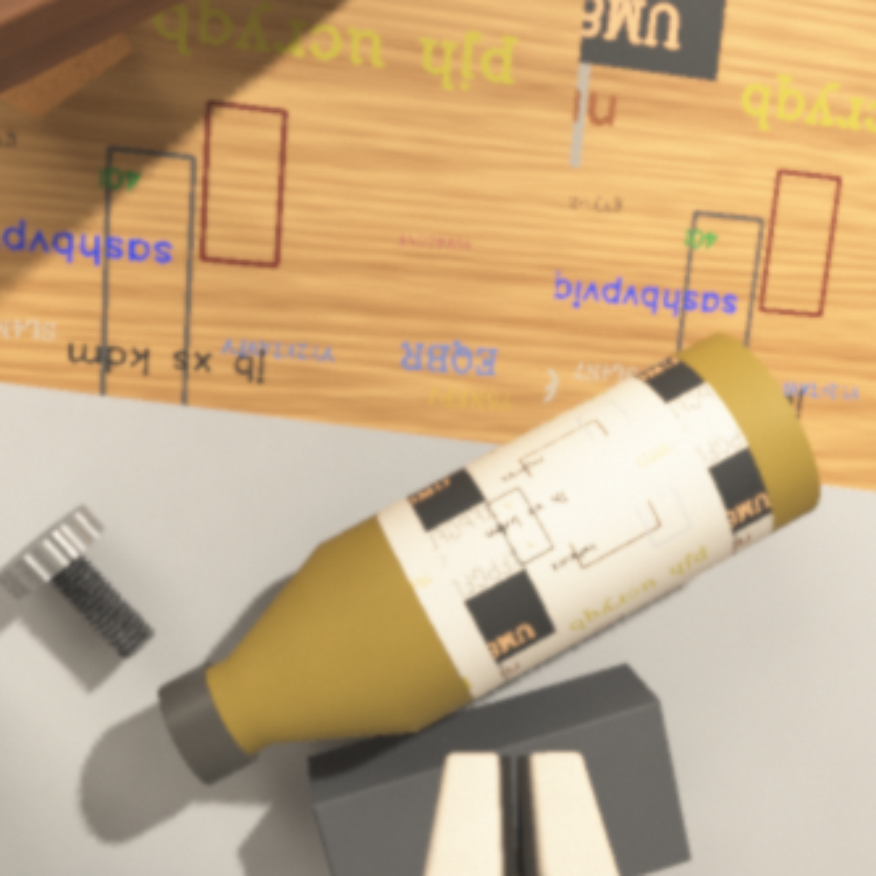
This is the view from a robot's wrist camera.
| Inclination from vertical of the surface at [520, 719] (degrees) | 0 degrees |
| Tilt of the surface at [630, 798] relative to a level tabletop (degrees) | 0 degrees |
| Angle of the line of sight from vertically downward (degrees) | 13 degrees |
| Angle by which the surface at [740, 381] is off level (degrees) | 45 degrees |
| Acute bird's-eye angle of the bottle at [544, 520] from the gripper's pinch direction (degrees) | 26 degrees |
